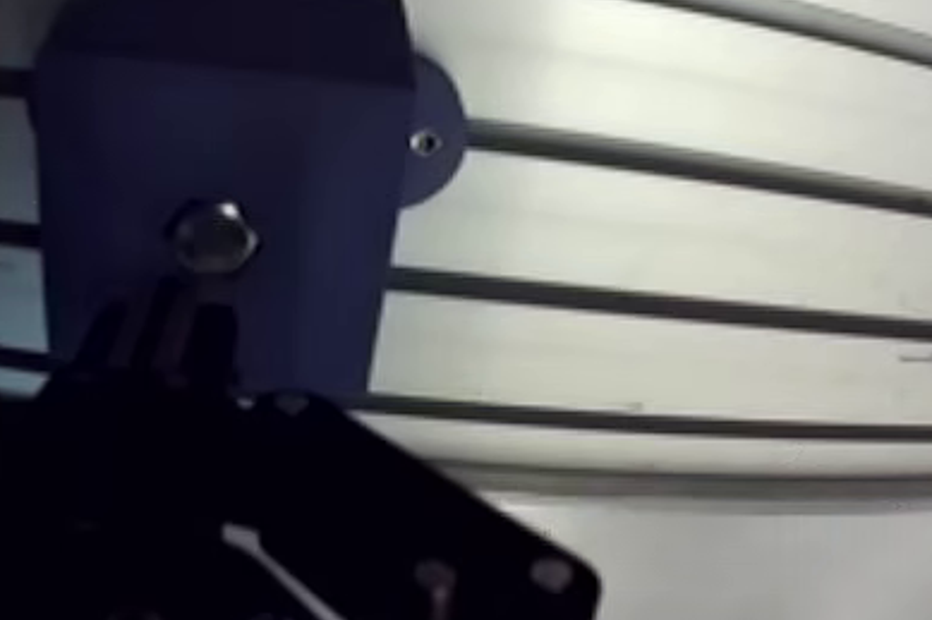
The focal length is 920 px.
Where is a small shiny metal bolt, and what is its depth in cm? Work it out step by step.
Location: (209, 231)
Edges: (171, 238), (257, 238)
Apparent size = 257 - 171 = 86 px
True size ≈ 1.8 cm
Distance from the camera = focal length * true size / apparent size = 920 * 1.8 / 86 = 19.3 cm
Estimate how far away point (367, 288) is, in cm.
19.2
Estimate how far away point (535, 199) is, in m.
0.262
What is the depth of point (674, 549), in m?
0.325
